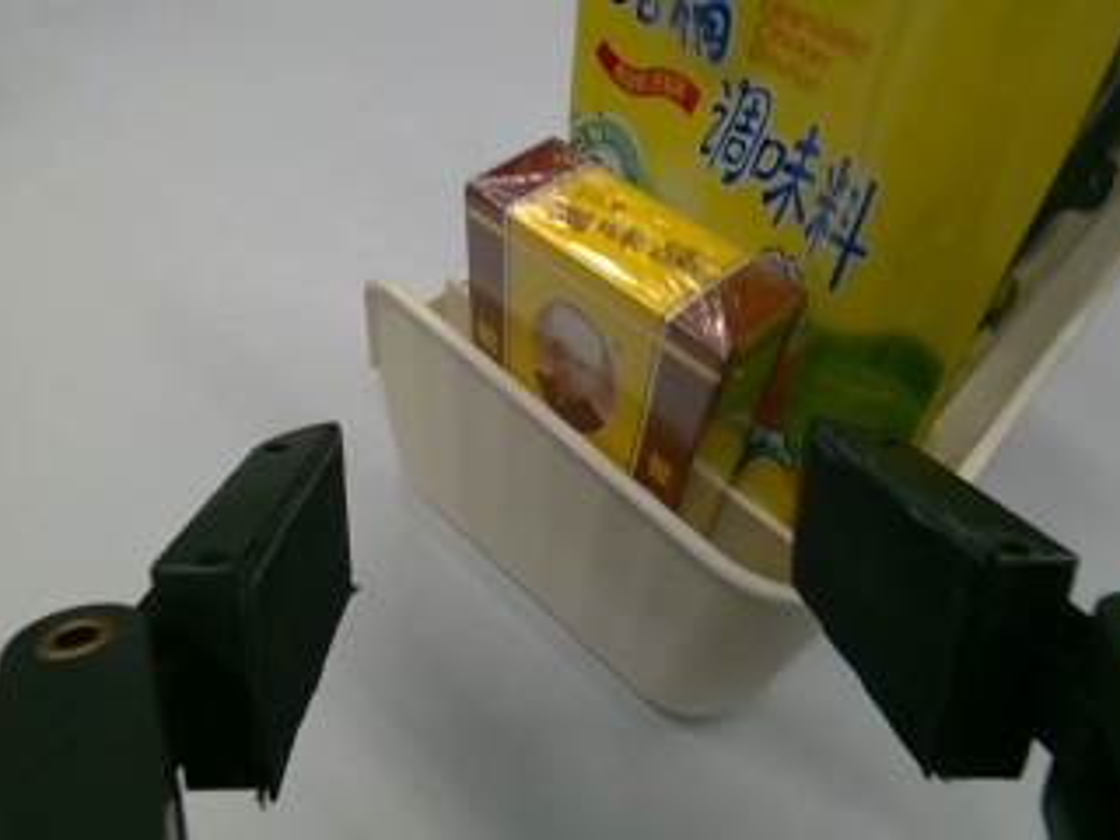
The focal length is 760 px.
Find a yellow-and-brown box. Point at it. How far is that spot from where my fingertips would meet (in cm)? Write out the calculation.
Where the fingertips would meet: pixel (569, 464), depth ≈ 11.2 cm
Yellow-and-brown box: pixel (631, 316), depth ≈ 13.8 cm
Forward = object depth − fingertip depth = 13.8 − 11.2 = 2.6 cm
Right of the fingertips ≈ 1.3 cm
Down from the fingertips ≈ -2.5 cm
Distance = √(forward² + right² + down²) = √(2.6² + 1.3² + (-2.5)²) = 3.8 cm
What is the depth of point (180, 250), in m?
0.32
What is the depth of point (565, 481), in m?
0.16
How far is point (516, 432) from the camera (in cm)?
16.1
